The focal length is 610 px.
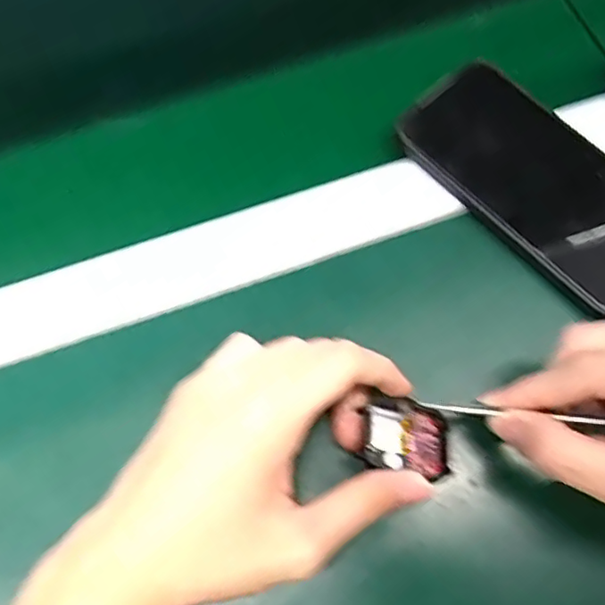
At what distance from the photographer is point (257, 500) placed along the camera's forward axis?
9.51 inches

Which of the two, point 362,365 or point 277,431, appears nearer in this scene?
point 277,431

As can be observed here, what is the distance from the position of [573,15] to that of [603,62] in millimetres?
42

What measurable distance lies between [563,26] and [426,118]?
6.13 inches

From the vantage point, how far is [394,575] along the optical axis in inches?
11.22

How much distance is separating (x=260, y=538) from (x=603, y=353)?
0.157 meters

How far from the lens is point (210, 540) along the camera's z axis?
234mm

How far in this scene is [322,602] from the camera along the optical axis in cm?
28.2

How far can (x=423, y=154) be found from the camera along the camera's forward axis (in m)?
0.345

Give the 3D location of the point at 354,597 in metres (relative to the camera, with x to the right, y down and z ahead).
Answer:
(0.024, 0.138, 0.283)

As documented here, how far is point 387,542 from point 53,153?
739mm

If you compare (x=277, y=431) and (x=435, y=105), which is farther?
(x=435, y=105)

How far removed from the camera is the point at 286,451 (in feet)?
0.815

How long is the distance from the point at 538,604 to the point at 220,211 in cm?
64.6

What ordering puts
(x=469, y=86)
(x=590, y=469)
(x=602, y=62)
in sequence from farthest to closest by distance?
(x=602, y=62) → (x=469, y=86) → (x=590, y=469)

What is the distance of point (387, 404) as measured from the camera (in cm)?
29.8

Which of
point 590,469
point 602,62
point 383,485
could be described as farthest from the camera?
point 602,62

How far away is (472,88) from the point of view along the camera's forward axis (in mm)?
359

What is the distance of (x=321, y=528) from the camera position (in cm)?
25.2

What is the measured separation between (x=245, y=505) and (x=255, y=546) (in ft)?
0.054

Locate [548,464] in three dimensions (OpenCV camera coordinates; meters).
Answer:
(0.101, 0.067, 0.249)

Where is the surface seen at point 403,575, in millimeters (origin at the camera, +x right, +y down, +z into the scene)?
(48, 128, 285)

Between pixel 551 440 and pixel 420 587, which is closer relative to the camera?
pixel 551 440
